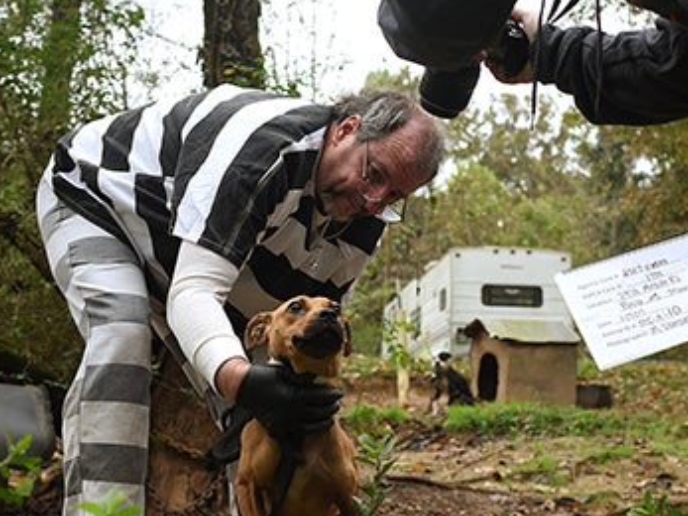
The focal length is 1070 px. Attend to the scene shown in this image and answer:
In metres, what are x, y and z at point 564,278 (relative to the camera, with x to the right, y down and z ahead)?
(0.47, 0.04, 2.24)

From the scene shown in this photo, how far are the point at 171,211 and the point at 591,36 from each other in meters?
1.62

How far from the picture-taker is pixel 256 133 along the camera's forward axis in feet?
10.1

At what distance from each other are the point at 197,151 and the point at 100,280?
0.50 metres

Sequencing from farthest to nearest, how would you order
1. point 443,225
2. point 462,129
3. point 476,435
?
1. point 462,129
2. point 443,225
3. point 476,435

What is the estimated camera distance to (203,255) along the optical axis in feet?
9.50

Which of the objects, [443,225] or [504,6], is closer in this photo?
[504,6]

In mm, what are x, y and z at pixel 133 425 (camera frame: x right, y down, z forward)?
(-609, 488, 3163)

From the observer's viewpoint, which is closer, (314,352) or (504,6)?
(504,6)

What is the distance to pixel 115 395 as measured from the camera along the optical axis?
3155 mm

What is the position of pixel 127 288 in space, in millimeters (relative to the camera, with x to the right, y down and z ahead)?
(-646, 93, 3273)

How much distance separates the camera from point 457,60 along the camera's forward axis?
1.74 metres

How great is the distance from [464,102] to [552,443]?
6433mm

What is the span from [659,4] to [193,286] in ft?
5.52

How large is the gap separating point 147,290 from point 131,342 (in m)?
0.26

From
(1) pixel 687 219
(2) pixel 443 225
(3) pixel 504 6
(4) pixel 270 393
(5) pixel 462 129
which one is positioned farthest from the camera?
(5) pixel 462 129

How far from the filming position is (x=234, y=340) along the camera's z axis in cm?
283

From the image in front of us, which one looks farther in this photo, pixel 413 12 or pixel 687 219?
pixel 687 219

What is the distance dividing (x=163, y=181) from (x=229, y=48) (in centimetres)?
249

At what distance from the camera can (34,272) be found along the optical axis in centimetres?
498

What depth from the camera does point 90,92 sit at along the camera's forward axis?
494cm

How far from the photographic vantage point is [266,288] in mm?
3470

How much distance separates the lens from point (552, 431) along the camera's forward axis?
8826mm
